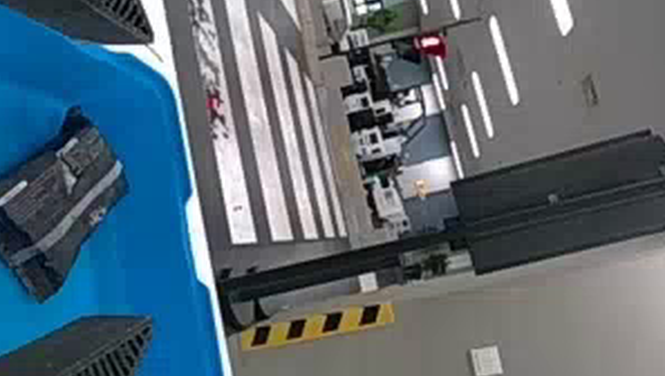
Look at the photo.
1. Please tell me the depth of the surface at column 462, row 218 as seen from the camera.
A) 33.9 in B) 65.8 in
B
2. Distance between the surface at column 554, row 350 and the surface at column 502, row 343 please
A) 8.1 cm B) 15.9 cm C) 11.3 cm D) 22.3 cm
D
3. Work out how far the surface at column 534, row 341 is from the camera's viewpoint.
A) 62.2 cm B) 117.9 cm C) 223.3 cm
C
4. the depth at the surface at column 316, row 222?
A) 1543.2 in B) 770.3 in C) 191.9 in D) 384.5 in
C
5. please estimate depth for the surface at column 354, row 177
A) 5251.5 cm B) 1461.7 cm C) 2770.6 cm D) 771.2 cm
D
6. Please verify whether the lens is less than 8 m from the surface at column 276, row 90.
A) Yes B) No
A
